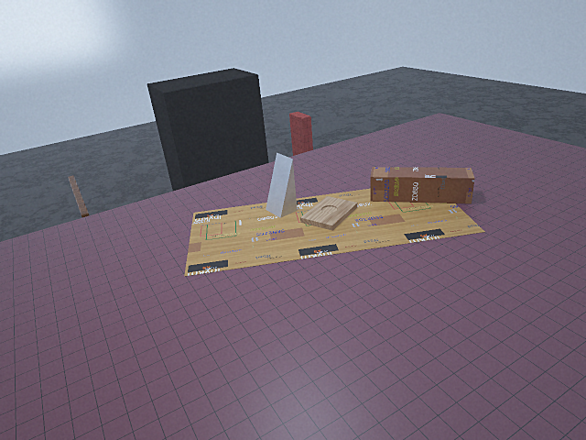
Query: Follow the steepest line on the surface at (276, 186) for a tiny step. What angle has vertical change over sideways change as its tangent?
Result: roughly 69°
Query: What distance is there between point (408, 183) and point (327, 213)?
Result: roughly 175 mm
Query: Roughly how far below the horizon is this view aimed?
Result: roughly 29°
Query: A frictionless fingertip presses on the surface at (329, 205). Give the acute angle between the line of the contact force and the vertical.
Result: roughly 6°
